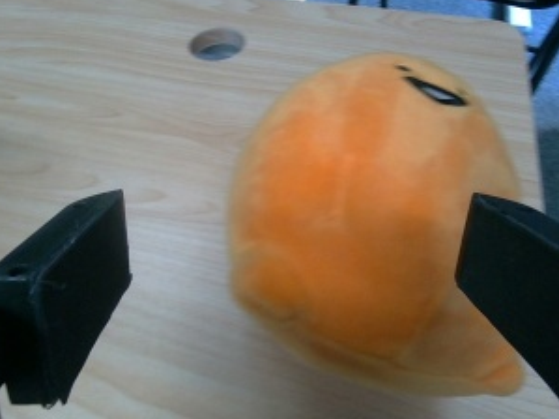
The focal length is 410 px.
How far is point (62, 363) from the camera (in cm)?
6.5
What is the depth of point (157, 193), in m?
0.265
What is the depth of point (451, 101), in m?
0.155
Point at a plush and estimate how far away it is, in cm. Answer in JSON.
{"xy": [365, 223], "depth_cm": 12.7}
